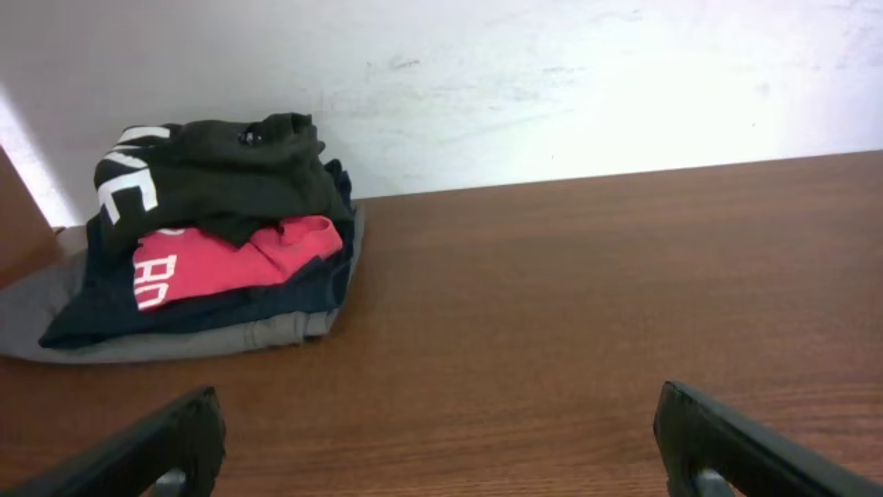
Moving the black garment at 218,177 away from the photo's centre by pushing: which side is the pusher on, left or right?
[A] right
[B] left
Answer:
A
If the image were cropped to keep only x < width / 2, would the fabric at 191,264 be cut out?
[A] no
[B] yes
Answer:
A
In standard image coordinates, is the x value of the black garment at 218,177 greater than half the image width?
[A] no
[B] yes
Answer:
A
